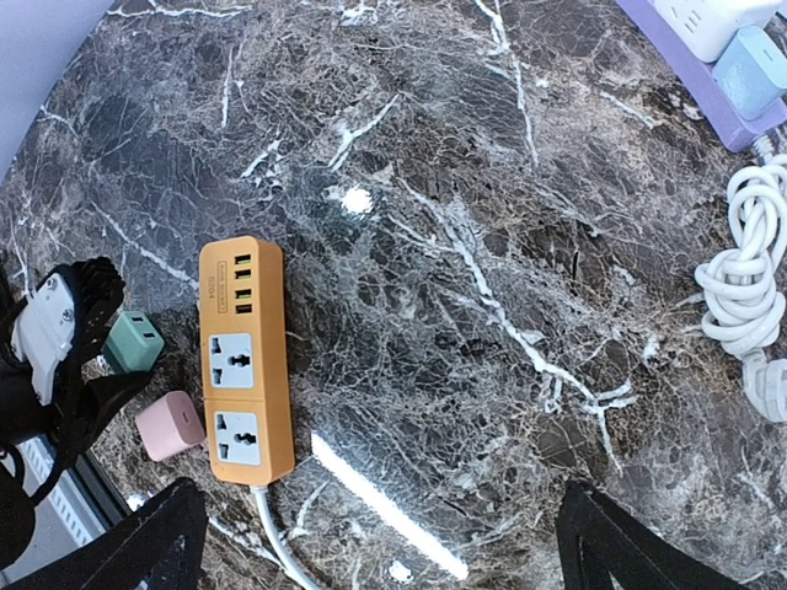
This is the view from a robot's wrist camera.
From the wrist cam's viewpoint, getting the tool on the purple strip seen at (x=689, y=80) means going up.
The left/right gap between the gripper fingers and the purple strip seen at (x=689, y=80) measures 21 centimetres to the right.
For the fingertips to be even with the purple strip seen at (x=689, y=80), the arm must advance 19 centimetres.
